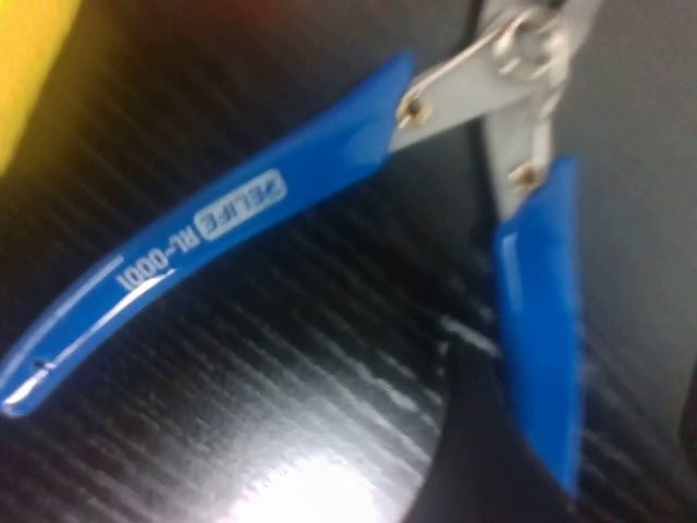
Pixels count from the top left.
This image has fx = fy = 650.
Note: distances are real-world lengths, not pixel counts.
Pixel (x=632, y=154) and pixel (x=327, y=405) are 8.6 cm apart.
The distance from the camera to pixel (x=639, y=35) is 13.6 cm.
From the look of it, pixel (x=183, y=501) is 15.1 cm from the camera.
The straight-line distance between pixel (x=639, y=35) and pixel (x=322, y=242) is 7.8 cm.
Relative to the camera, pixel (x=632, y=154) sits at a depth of 14.0 cm.
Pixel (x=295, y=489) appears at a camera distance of 15.3 cm.
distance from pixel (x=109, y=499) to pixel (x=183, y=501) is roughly 1.6 cm
